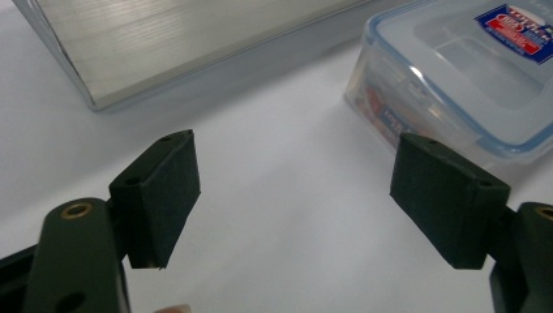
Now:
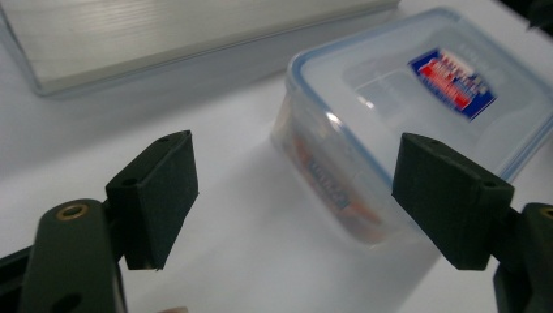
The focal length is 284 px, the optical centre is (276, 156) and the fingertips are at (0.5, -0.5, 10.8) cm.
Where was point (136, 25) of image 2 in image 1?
[167, 38]
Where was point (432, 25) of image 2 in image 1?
out of view
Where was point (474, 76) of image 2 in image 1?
[544, 26]
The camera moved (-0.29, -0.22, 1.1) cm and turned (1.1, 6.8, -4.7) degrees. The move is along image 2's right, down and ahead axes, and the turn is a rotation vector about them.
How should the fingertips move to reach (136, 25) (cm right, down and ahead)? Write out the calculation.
Same point in image 1: (167, 38)
Lens distortion: small
Corrected for the turn = (167, 38) rotated by (-1.1, -6.8, 4.7) degrees = (138, 28)
Disparity in y = 28 - 25 = 3 px, too small to triangulate
Depth ≈ 21.5 cm
Right of the camera ≈ -10.7 cm
Down from the camera ≈ -10.1 cm
Offset = (right, down, depth) - fingertips = (-10.7, -10.1, 21.5) - (0.5, -0.5, 10.8) = (-11.2, -9.6, 10.7) cm
Between the fingers? no
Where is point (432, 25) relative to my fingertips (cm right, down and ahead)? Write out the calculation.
Same point in image 1: out of view, so can't triangulate
Depth ≈ 21.6 cm
Right of the camera ≈ 12.0 cm
Down from the camera ≈ -10.1 cm
Offset = (right, down, depth) - fingertips = (12.0, -10.1, 21.6) - (0.5, -0.5, 10.8) = (11.5, -9.6, 10.8) cm
Between the fingers? no
